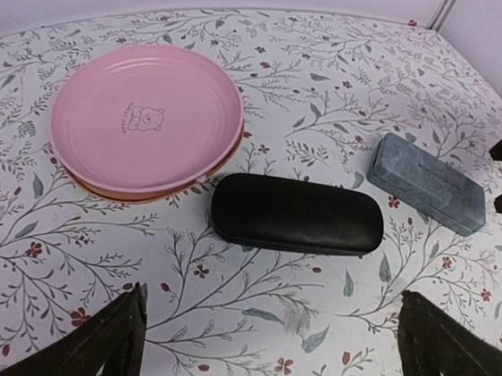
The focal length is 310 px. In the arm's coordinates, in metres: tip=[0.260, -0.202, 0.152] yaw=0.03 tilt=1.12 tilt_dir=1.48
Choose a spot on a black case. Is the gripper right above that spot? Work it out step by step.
Black case: pixel (261, 212)
Spot straight below the gripper: (225, 339)
Error right in the picture ~ 0.021 m
Error up in the picture ~ 0.101 m
Picture right, in the arm's axes = (cos(yaw), sin(yaw)) = (cos(0.03), sin(0.03)) = (1.000, 0.030)
Picture up, in the arm's axes = (-sin(yaw), cos(yaw)) = (-0.030, 1.000)
Move = error right * picture right + error up * picture up = 0.021 * (1.000, 0.030) + 0.101 * (-0.030, 1.000) = (0.018, 0.102) m
Goal = tip + move = (0.260, -0.202) + (0.018, 0.102) = (0.278, -0.100) m
Distance to move = sqrt(0.018**2 + 0.102**2) = 0.104 m
Lined up (within 0.02 m)? 0.104 >= 0.02, so no
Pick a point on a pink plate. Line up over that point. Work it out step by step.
Pink plate: pixel (148, 118)
Spot straight below the gripper: (225, 339)
Error right in the picture ~ -0.097 m
Error up in the picture ~ 0.199 m
Picture right, in the arm's axes = (cos(yaw), sin(yaw)) = (cos(0.03), sin(0.03)) = (1.000, 0.030)
Picture up, in the arm's axes = (-sin(yaw), cos(yaw)) = (-0.030, 1.000)
Move = error right * picture right + error up * picture up = -0.097 * (1.000, 0.030) + 0.199 * (-0.030, 1.000) = (-0.103, 0.196) m
Goal = tip + move = (0.260, -0.202) + (-0.103, 0.196) = (0.157, -0.006) m
Distance to move = sqrt((-0.103)**2 + 0.196**2) = 0.221 m
Lined up already (within 0.02 m)? 0.221 >= 0.02, so no
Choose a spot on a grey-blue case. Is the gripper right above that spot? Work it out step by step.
Grey-blue case: pixel (402, 170)
Spot straight below the gripper: (225, 339)
Error right in the picture ~ 0.174 m
Error up in the picture ~ 0.164 m
Picture right, in the arm's axes = (cos(yaw), sin(yaw)) = (cos(0.03), sin(0.03)) = (1.000, 0.030)
Picture up, in the arm's axes = (-sin(yaw), cos(yaw)) = (-0.030, 1.000)
Move = error right * picture right + error up * picture up = 0.174 * (1.000, 0.030) + 0.164 * (-0.030, 1.000) = (0.169, 0.169) m
Goal = tip + move = (0.260, -0.202) + (0.169, 0.169) = (0.429, -0.033) m
Distance to move = sqrt(0.169**2 + 0.169**2) = 0.239 m
Lined up (within 0.02 m)? 0.239 >= 0.02, so no
